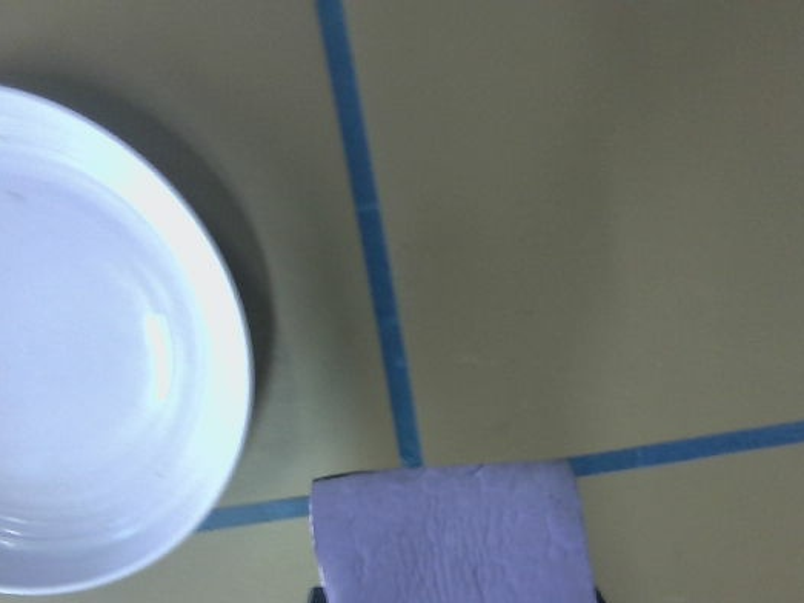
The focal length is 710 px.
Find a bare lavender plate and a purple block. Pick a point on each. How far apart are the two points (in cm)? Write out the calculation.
Bare lavender plate: pixel (37, 339), depth: about 29.3 cm
Purple block: pixel (455, 568), depth: about 13.5 cm
Gap in the image plane: about 16.8 cm
Depth gap = 29.3 - 13.5 = 15.8 cm
Distance = sqrt(gap in the image plane^2 + depth gap^2) = sqrt(16.8^2 + 15.8^2) = 23.1 cm
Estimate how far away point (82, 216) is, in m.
0.278
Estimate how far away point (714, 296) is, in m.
0.292
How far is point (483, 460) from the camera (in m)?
0.311
